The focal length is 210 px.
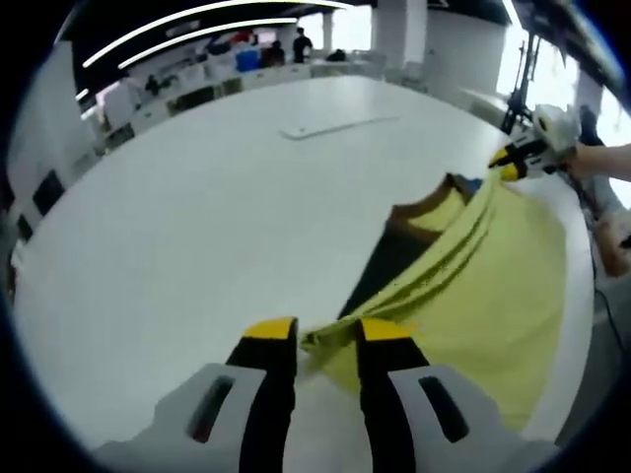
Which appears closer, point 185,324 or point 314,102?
point 185,324

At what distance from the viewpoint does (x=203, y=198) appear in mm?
222

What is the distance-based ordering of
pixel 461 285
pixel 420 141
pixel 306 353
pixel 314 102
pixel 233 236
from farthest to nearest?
pixel 314 102 > pixel 420 141 > pixel 233 236 > pixel 461 285 > pixel 306 353

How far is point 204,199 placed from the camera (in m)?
0.221

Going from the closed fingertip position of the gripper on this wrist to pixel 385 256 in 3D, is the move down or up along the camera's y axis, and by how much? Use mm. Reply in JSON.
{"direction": "up", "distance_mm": 30}

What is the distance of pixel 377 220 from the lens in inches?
7.87

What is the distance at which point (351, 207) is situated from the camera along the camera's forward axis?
211mm

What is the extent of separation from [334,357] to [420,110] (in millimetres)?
630

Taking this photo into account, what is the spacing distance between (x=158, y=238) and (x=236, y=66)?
2.290 m

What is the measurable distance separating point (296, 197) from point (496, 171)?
319 millimetres

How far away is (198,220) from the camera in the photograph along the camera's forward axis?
198 millimetres

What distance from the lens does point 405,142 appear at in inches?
12.83

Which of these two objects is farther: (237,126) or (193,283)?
(237,126)

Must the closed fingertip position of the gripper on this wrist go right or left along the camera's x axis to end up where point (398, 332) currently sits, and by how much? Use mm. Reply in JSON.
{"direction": "right", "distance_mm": 38}

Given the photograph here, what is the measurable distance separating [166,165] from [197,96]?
2.767 m

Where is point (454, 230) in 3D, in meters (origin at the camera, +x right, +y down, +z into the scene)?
(0.124, -0.001, 0.173)

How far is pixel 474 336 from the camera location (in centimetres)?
11.0

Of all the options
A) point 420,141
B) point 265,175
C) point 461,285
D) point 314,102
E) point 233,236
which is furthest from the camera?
point 314,102

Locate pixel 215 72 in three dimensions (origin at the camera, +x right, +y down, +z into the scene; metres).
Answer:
(-1.085, -1.581, 1.428)

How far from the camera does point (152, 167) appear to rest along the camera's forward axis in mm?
294

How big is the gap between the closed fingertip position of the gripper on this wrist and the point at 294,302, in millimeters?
28

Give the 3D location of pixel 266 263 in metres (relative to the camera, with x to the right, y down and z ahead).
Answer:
(-0.047, 0.027, 0.167)

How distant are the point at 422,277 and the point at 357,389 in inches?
3.54

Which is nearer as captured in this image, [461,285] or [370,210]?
[461,285]

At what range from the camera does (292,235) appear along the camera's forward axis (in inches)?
7.36

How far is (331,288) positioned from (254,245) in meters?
0.077

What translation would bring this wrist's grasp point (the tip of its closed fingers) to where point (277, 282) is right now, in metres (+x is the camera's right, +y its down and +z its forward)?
(-0.033, -0.011, 0.031)
